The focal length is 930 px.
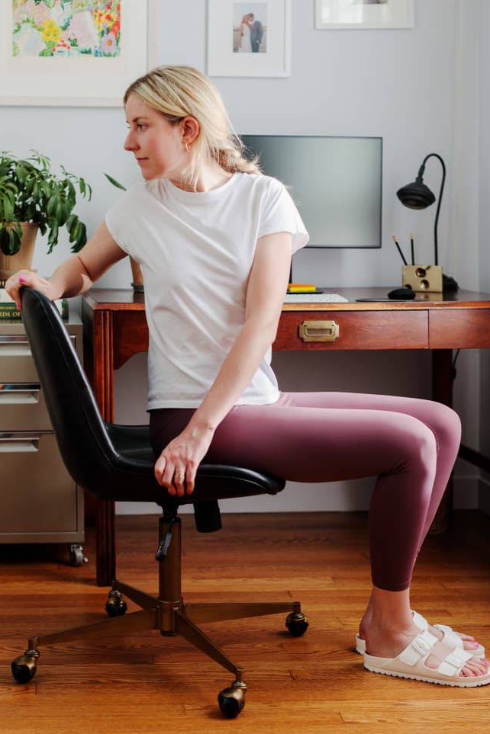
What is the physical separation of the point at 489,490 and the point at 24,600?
1558mm

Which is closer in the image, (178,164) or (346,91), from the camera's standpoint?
(178,164)

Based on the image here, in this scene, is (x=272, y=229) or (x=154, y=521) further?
(x=154, y=521)

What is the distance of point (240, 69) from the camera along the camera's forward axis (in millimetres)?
2887

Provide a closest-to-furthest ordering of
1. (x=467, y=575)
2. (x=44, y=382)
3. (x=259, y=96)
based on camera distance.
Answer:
(x=44, y=382), (x=467, y=575), (x=259, y=96)

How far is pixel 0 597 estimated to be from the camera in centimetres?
224

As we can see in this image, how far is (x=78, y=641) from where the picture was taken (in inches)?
77.9

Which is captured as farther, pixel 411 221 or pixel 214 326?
pixel 411 221

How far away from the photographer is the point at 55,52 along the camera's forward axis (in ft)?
9.29

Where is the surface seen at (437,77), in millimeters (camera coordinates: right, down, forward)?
(615, -926, 2961)

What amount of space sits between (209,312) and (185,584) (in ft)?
2.98

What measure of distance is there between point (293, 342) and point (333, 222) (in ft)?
1.89

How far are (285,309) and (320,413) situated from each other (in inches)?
24.9

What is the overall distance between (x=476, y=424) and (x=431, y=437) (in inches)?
56.6

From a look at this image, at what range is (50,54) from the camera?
2.83 meters

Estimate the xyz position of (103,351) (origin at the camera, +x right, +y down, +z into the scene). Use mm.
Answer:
(-345, -37, 2264)

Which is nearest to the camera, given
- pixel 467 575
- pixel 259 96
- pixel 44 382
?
pixel 44 382

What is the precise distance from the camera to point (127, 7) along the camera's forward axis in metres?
2.84

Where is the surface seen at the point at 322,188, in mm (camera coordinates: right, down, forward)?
(227, -524, 2722)

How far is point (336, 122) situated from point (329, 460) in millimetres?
1589

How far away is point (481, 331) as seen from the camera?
2.37 m

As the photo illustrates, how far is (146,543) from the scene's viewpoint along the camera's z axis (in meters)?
2.69

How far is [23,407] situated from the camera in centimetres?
243
